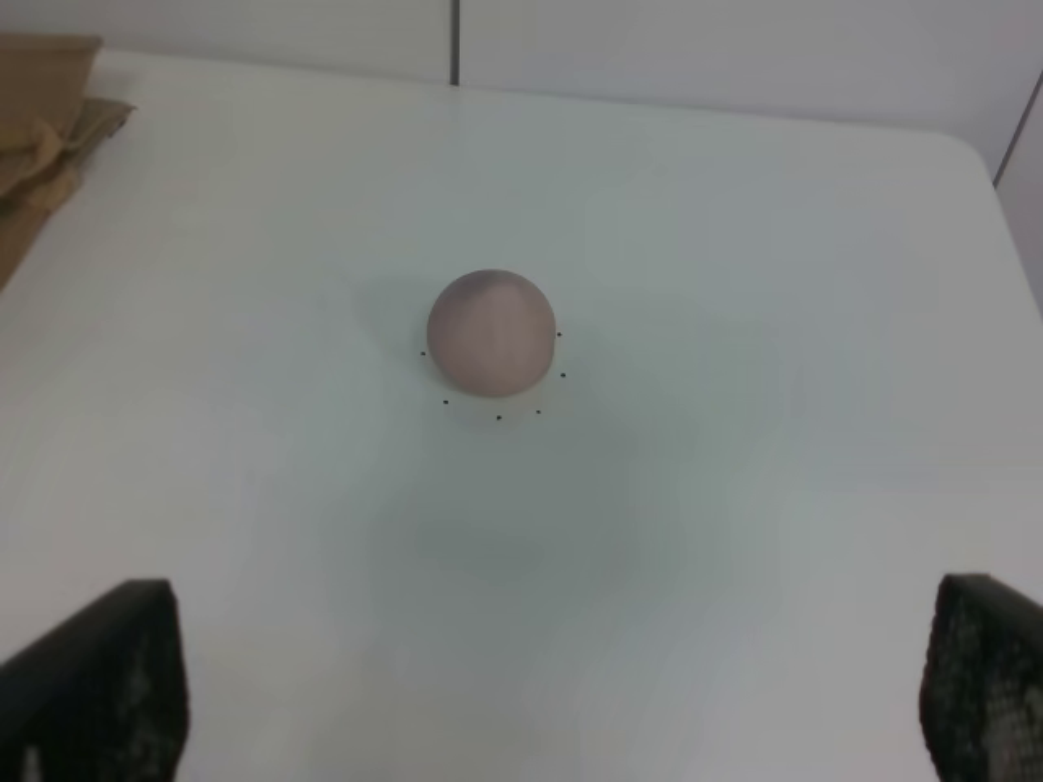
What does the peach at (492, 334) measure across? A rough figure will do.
7 cm.

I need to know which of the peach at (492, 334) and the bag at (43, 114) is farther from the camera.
The bag.

